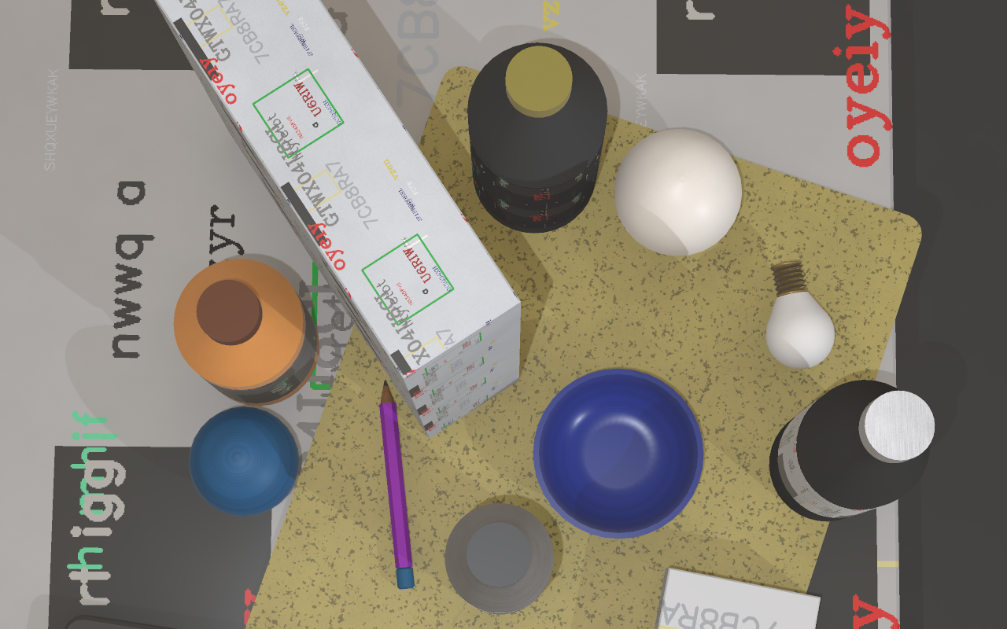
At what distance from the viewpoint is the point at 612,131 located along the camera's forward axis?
48.06 inches

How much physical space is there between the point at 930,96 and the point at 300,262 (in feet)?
3.207

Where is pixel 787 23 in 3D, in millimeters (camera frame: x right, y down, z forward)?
(155, -159, 1230)

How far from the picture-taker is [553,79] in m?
1.011

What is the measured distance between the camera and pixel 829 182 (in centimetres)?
121.8

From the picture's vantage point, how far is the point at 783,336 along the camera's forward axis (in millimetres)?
1172

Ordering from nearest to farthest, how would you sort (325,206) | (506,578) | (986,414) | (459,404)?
(325,206)
(506,578)
(459,404)
(986,414)

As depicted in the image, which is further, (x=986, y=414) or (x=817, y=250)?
(x=986, y=414)

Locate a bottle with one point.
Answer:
(536, 136)

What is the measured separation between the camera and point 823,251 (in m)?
1.211

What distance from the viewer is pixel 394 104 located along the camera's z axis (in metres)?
1.225

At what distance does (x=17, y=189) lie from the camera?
121.9 cm

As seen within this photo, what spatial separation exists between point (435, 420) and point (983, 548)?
978mm

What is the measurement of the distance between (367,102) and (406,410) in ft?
1.006

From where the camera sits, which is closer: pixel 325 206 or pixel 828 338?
pixel 325 206

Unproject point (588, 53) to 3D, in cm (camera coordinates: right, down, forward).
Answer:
(4.6, -14.2, 122.8)

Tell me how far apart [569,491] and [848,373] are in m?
0.162

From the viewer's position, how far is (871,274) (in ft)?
3.968
